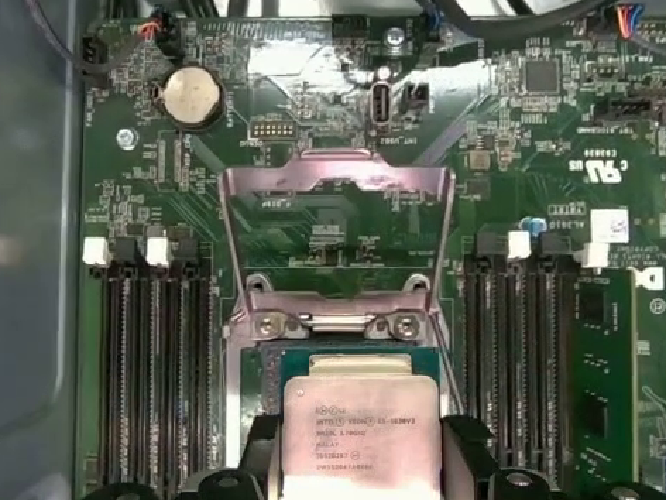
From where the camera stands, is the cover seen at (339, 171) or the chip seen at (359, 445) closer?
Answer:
the chip
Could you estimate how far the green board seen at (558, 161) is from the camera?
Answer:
about 19.4 cm
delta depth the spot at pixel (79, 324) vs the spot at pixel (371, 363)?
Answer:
about 3.0 cm
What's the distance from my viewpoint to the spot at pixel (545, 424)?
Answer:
about 19.0 cm
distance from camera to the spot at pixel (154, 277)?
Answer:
about 19.1 cm
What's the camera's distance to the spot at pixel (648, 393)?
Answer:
about 19.3 cm
